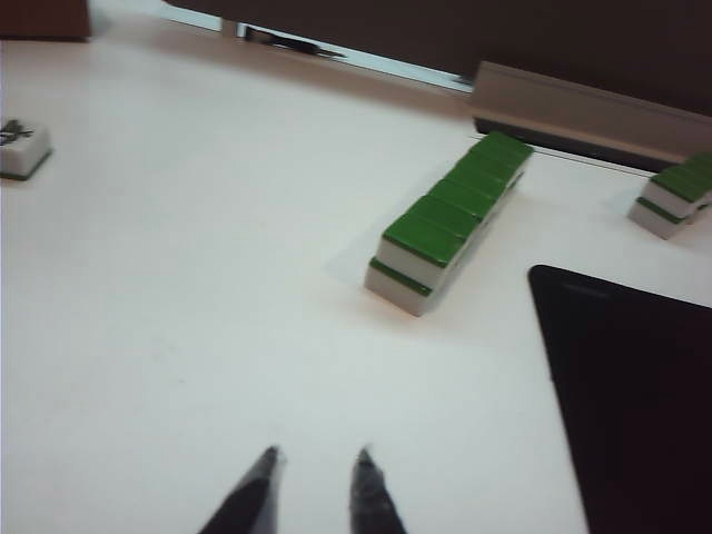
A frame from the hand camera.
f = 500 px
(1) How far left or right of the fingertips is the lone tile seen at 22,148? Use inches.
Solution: left by 8.3 inches
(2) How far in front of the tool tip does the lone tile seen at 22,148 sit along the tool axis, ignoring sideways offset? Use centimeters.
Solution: 25.2 centimeters
